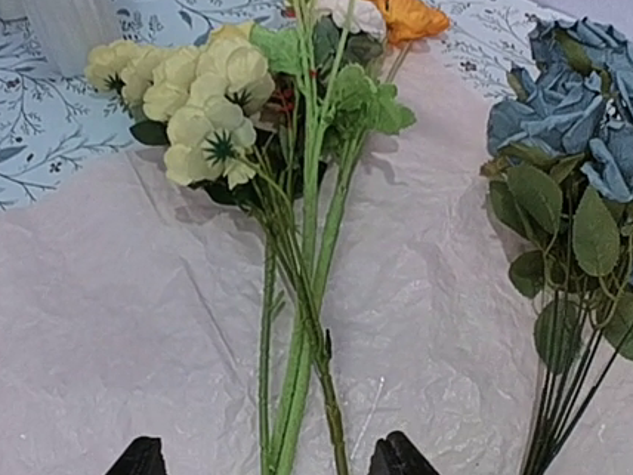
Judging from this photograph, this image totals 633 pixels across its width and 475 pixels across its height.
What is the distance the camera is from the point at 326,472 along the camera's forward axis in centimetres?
24.1

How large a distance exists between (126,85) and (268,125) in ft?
0.45

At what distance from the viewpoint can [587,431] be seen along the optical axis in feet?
0.80

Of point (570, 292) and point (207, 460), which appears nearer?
point (207, 460)

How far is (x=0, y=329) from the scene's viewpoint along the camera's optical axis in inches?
10.99

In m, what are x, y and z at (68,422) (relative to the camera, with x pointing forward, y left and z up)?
(0.250, 0.138, -0.109)

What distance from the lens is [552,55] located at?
301 mm

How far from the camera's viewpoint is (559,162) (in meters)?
0.27

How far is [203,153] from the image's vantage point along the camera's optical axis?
0.29 metres

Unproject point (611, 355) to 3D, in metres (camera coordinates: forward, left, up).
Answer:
(0.267, -0.181, -0.074)

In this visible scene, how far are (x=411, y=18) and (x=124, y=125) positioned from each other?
0.26 meters

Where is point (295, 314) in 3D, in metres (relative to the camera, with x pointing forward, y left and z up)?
(0.282, 0.012, -0.043)

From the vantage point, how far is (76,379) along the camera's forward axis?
26.4 cm

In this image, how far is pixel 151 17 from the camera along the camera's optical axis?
18.68 inches

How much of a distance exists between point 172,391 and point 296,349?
0.239 ft

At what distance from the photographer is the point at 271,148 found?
12.52 inches

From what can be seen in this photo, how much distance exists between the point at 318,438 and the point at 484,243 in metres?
0.16

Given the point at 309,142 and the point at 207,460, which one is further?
the point at 309,142

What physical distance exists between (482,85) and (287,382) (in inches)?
11.49

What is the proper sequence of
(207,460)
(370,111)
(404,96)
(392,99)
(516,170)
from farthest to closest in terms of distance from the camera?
(404,96) > (370,111) > (392,99) > (516,170) > (207,460)

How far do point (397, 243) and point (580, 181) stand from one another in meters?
0.12

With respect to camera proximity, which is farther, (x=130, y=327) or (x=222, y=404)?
(x=130, y=327)

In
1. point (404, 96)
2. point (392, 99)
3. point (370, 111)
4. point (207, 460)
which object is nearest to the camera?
point (207, 460)
